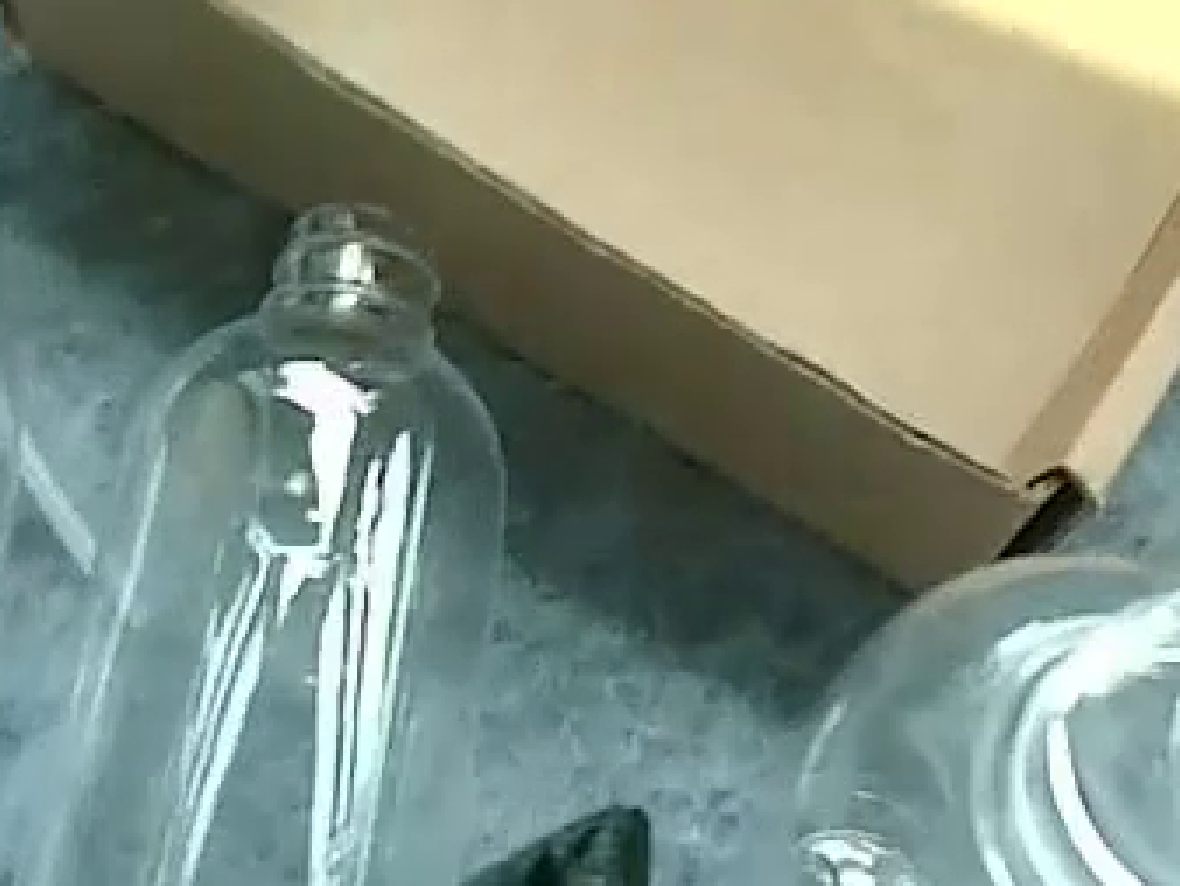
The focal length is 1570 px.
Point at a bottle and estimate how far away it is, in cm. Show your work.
Position in the image: (260, 814)
Edge pixels: (71, 703), (460, 806)
Apparent span = sqrt((460 - 71)^2 + (806 - 703)^2) = 402 px
True span: about 4.6 cm
Depth = focal length * true span / apparent span = 1570 * 4.6 / 402 = 18.0 cm
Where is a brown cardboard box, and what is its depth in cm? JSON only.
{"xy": [845, 82], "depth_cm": 23.4}
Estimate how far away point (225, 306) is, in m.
0.205
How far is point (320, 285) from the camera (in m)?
0.197
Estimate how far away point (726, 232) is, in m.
0.221
